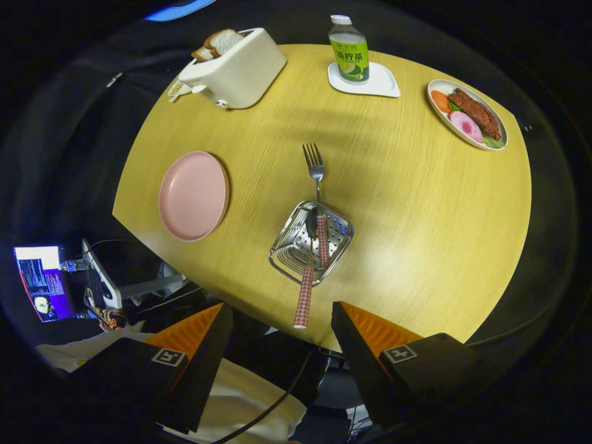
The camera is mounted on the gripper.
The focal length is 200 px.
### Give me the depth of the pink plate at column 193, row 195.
approximately 0.394 m

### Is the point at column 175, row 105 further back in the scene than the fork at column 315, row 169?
yes

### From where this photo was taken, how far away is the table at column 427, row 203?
approximately 0.280 m

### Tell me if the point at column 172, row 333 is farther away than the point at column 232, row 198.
no

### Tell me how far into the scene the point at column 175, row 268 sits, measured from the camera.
approximately 0.416 m

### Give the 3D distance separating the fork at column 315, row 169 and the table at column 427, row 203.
approximately 0.197 m

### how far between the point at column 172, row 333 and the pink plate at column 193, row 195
approximately 0.372 m

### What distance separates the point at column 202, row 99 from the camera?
approximately 0.420 m

